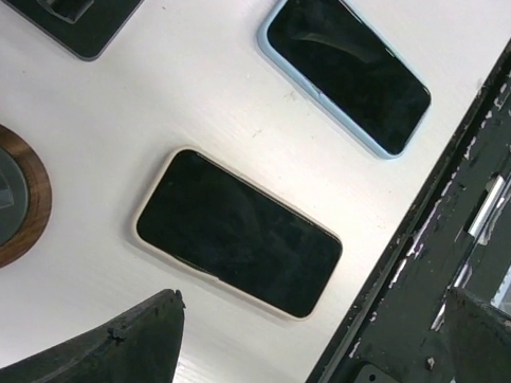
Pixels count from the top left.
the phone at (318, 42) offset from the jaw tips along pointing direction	256 mm
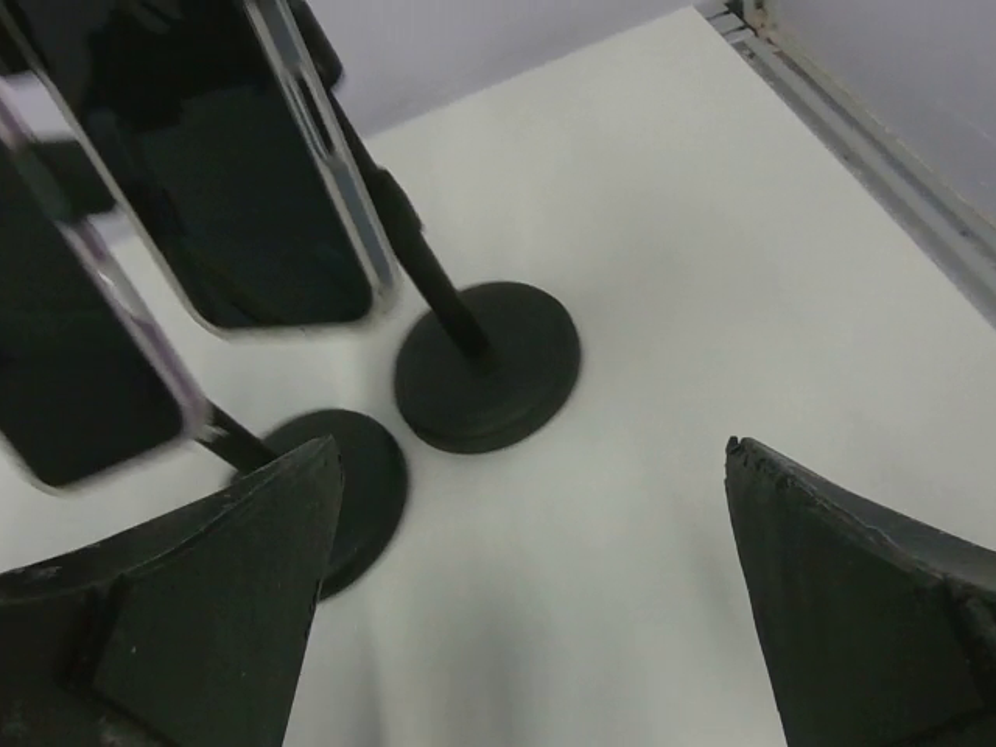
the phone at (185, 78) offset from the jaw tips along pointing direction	65 mm
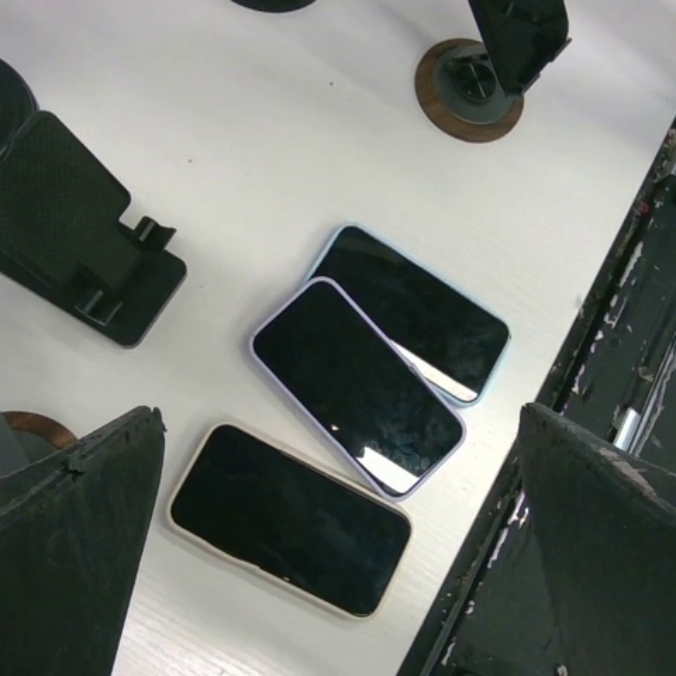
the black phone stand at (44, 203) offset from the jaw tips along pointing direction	168 mm
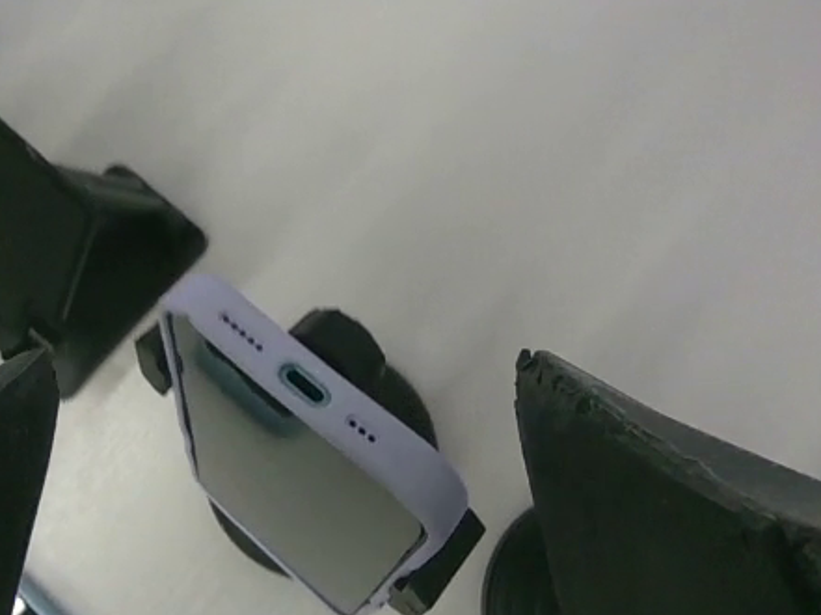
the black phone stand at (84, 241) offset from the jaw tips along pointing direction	125 mm
